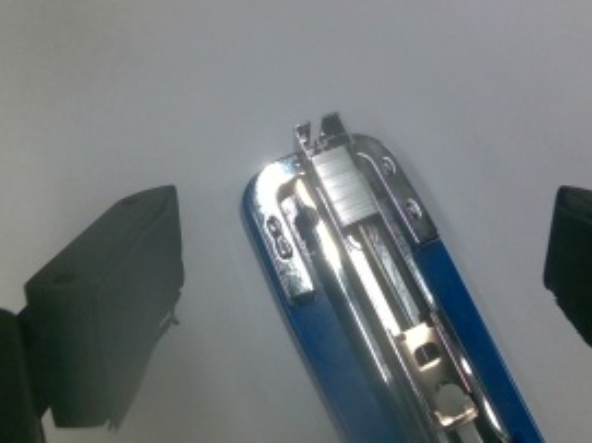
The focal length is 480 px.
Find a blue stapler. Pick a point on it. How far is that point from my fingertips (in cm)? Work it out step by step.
Where the fingertips would meet: pixel (357, 208), depth ≈ 11.2 cm
Blue stapler: pixel (387, 328), depth ≈ 12.6 cm
Forward = object depth - fingertip depth = 12.6 - 11.2 = 1.4 cm
Right of the fingertips ≈ 0.9 cm
Down from the fingertips ≈ 3.3 cm
Distance = sqrt(forward^2 + right^2 + down^2) = sqrt(1.4^2 + 0.9^2 + 3.3^2) = 3.7 cm
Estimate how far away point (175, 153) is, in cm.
18.0
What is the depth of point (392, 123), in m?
0.19
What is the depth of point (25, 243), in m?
0.16
